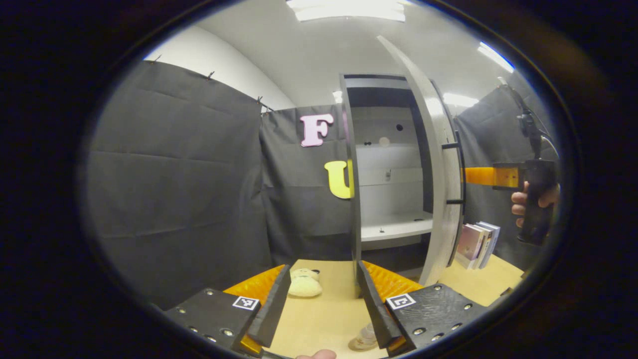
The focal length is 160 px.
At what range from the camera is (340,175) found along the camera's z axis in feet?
3.62

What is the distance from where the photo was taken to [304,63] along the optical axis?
5.105 ft

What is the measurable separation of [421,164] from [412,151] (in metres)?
0.08

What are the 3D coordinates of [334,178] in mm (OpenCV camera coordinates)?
(114, -26, 1108)

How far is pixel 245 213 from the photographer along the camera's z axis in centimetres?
95.8

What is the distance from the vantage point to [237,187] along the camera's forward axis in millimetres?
942

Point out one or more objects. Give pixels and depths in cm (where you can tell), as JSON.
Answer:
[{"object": "wooden table", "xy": [324, 319]}, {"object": "black handle", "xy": [463, 174]}, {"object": "round coaster", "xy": [355, 345]}, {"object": "cream plush toy", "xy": [305, 284], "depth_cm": 56.3}, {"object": "grey cabinet", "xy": [394, 174], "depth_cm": 64.7}]

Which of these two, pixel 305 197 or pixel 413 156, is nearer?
pixel 413 156

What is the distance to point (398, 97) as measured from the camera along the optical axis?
52.2 centimetres

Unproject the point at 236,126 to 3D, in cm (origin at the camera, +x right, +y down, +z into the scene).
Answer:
(-59.4, -45.6, 99.3)

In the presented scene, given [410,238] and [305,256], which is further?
[305,256]

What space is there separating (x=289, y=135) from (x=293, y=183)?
448 mm

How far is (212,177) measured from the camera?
786 mm

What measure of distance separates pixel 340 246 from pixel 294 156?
31.58 inches

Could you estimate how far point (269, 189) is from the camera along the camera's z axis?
1.11m

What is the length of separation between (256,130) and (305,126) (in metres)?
0.41

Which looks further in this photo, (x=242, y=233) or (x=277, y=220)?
(x=277, y=220)

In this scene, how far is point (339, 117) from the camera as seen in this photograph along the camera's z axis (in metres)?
1.21
